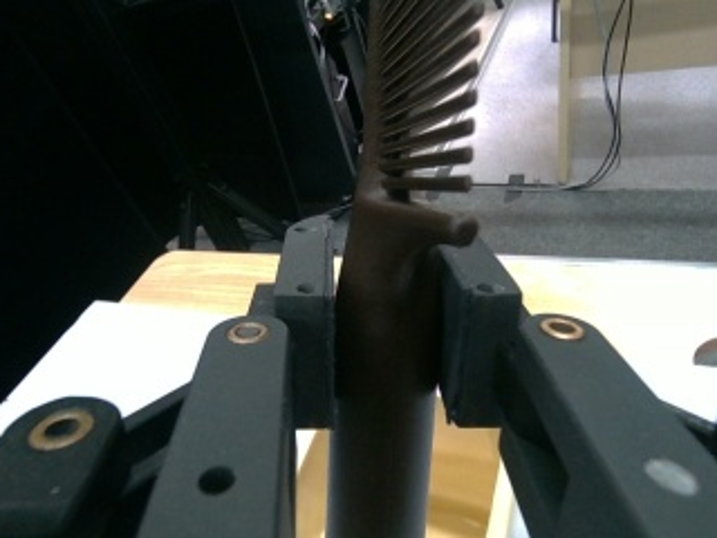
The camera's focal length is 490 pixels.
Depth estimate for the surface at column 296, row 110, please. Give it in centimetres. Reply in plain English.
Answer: About 139.3 cm.
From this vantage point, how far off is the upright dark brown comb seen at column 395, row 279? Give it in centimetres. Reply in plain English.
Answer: About 8.5 cm.
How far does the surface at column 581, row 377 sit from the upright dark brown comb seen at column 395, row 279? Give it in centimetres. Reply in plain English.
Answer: Best guess: 3.3 cm.
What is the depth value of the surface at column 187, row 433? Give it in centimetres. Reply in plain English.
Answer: I'd say 5.5 cm.
